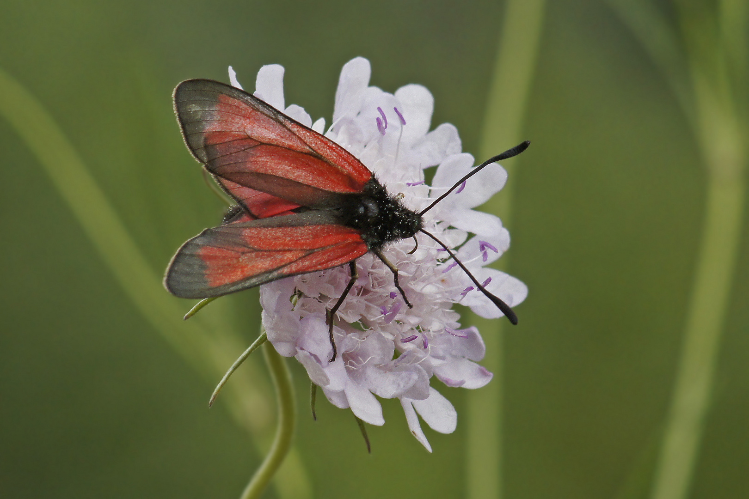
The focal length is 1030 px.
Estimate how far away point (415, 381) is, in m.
0.078
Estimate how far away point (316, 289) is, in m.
0.079
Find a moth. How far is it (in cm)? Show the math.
Location: (284, 199)
Endpoints: (185, 142), (514, 316)
Apparent span = √((514 − 185)² + (316 − 142)²) = 372 px
Real span ≈ 2.8 cm
Depth = focal length × real span / apparent span = 1030 × 2.8 / 372 = 7.8 cm
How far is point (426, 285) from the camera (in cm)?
8.4
